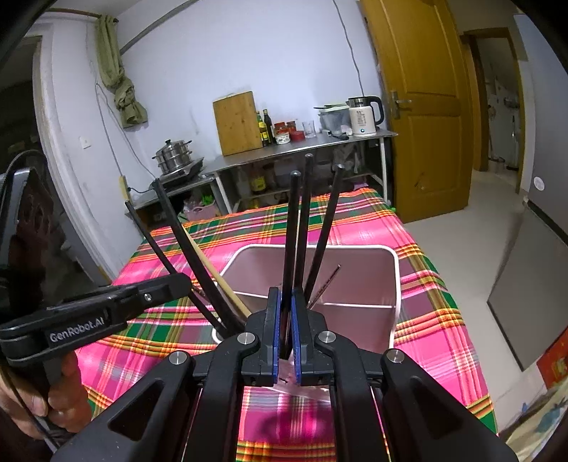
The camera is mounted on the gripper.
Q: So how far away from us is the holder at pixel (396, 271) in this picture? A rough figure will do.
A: About 145 millimeters
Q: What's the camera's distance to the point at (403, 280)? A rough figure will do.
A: About 286 millimeters
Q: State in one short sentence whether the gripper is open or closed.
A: The gripper is nearly closed, with only a small gap between its jaws.
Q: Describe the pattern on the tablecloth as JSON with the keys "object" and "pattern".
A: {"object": "tablecloth", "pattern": "plaid"}
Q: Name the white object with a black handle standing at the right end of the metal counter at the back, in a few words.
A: An electric kettle
